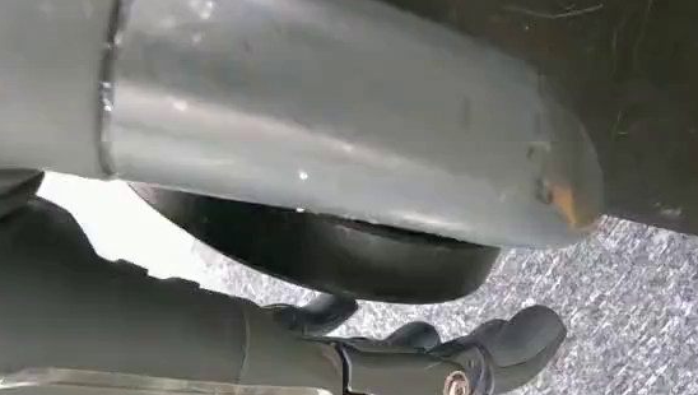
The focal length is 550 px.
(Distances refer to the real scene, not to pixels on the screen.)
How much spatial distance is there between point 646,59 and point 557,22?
26mm

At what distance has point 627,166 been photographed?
0.126 metres

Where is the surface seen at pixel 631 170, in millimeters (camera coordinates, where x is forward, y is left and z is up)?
(127, -69, 7)

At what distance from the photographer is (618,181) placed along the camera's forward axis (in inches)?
5.01

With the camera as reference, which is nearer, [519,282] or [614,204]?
[614,204]

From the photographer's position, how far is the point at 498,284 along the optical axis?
78.7 centimetres

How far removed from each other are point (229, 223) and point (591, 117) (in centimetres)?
8.3

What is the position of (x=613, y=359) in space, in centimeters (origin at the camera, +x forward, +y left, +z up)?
(63.0, -31.7, -19.6)

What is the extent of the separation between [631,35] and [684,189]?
5.0 cm

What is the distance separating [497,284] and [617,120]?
702 millimetres

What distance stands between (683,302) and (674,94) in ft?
1.865

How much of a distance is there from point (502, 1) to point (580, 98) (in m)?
0.029

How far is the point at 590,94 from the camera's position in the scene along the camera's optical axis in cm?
11.4

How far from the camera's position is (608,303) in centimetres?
65.3

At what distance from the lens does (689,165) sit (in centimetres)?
13.2

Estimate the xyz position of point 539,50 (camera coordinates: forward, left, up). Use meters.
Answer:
(0.107, -0.039, 0.030)

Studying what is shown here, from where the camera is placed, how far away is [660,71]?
11.7cm

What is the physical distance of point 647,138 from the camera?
0.407 feet

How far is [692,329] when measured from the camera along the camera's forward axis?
567 millimetres

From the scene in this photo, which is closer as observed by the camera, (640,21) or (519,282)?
(640,21)
